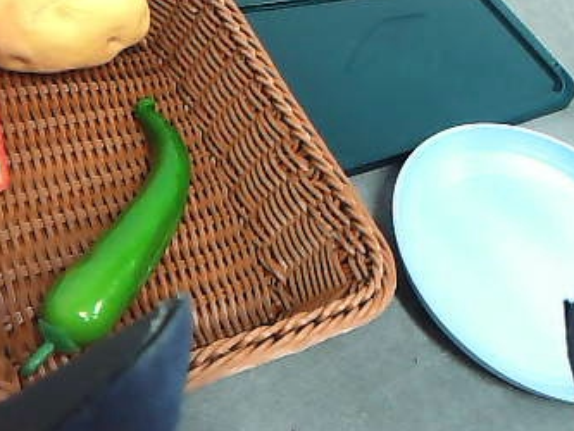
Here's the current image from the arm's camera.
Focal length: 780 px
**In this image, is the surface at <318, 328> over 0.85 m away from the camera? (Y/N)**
N.

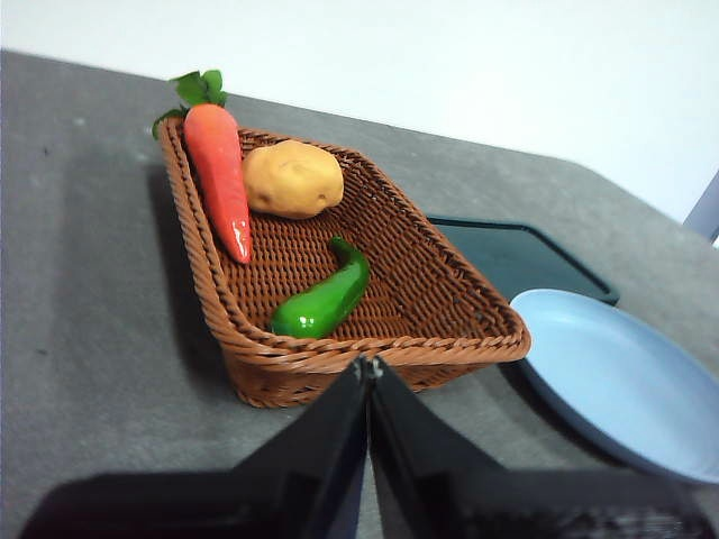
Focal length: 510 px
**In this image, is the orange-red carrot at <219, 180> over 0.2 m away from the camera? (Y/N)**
Y.

